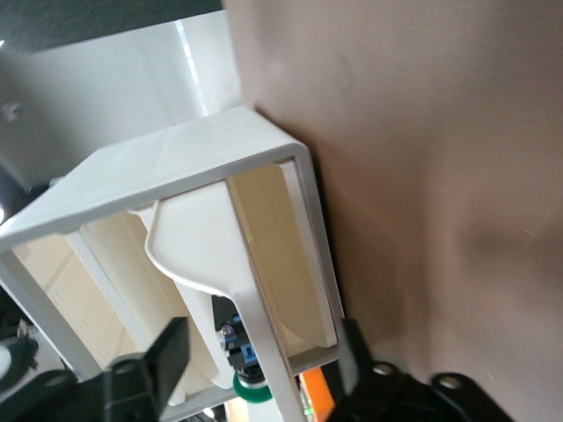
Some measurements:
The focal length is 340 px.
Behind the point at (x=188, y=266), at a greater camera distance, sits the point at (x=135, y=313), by 0.120 meters.
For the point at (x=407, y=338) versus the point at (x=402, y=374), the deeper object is the point at (x=407, y=338).
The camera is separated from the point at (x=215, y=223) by 0.264 meters.
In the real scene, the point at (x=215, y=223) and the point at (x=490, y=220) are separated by 0.192 meters, point to point.
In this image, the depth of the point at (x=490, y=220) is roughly 0.121 meters.
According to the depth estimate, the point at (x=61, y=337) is 0.337 meters from the camera.
